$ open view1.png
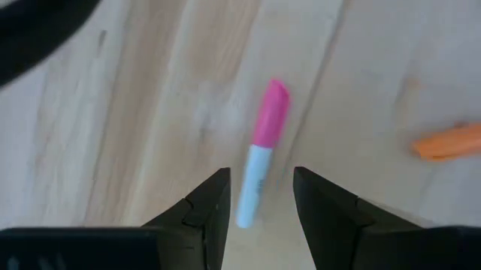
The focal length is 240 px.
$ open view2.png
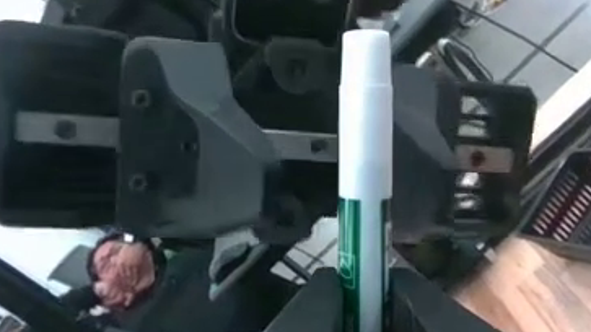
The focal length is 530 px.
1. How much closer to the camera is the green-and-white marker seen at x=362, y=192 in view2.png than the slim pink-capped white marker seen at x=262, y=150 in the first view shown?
4.5 cm.
